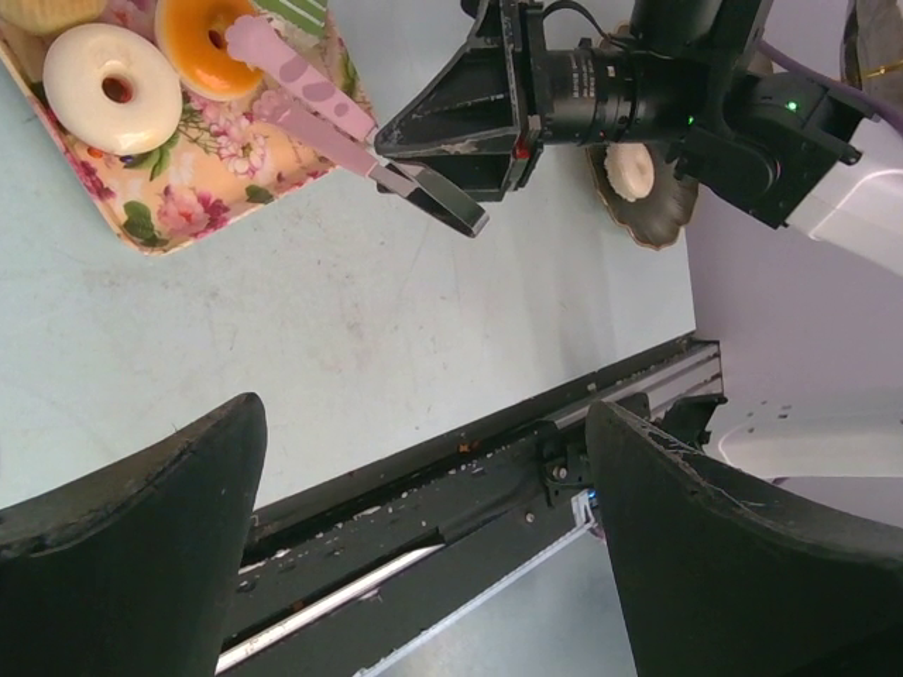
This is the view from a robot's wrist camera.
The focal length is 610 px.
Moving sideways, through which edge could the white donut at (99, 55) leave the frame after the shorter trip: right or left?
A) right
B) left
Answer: B
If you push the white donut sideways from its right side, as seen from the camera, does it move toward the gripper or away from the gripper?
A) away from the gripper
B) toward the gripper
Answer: A
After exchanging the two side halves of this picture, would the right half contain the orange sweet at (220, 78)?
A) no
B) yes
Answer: B
